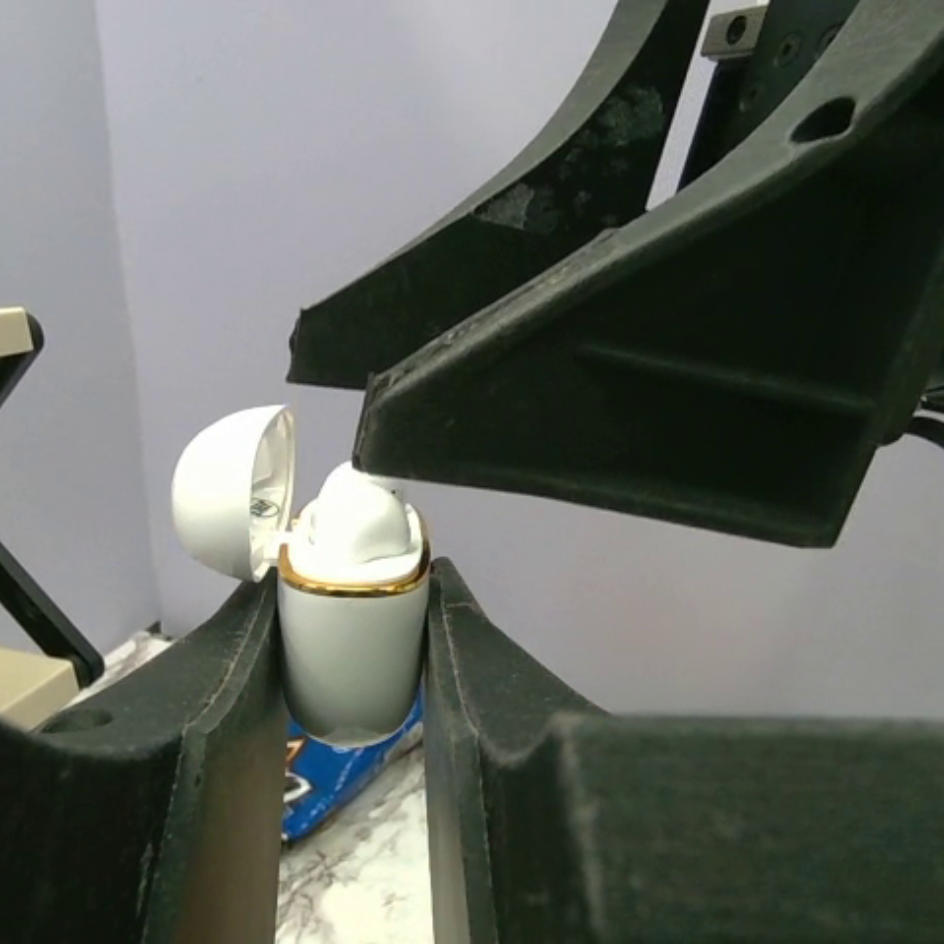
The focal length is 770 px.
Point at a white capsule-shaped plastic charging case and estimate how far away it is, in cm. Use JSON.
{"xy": [351, 559], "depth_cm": 10.8}
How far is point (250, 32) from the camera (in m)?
0.742
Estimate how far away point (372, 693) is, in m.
0.108
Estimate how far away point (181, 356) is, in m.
0.877
